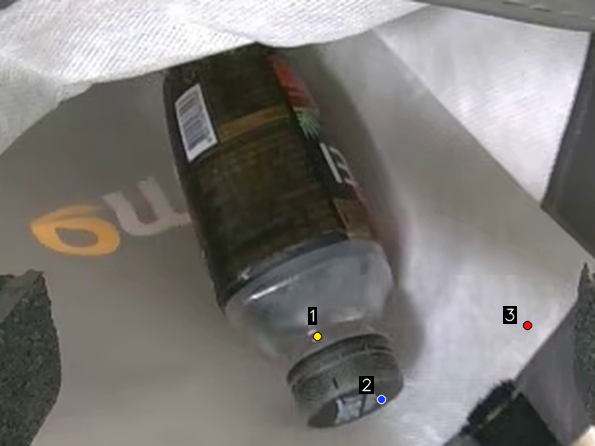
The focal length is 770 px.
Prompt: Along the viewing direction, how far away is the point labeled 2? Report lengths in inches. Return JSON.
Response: {"estimate_in": 10.8}

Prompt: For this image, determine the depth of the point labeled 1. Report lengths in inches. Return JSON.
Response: {"estimate_in": 10.9}

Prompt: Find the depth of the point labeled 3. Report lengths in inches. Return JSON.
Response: {"estimate_in": 10.9}

